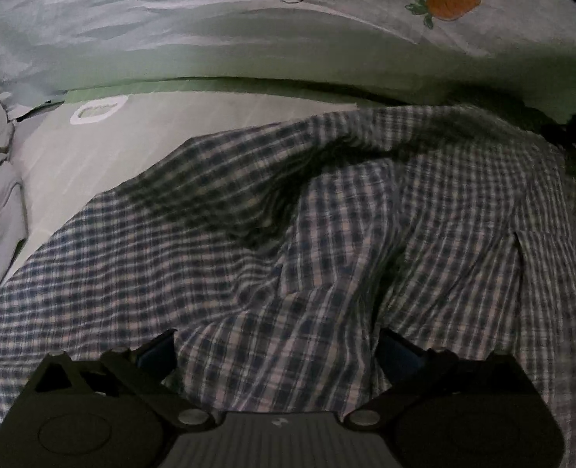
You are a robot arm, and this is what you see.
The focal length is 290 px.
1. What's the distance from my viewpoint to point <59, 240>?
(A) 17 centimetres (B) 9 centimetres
(A) 17 centimetres
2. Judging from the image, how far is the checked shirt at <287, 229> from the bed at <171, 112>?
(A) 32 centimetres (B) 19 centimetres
(B) 19 centimetres
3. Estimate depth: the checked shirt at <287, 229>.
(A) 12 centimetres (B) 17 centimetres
(B) 17 centimetres
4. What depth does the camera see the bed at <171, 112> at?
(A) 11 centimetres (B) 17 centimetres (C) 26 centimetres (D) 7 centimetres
(C) 26 centimetres
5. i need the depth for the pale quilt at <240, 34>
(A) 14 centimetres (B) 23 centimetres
(B) 23 centimetres
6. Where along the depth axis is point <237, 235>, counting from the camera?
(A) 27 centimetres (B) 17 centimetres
(B) 17 centimetres
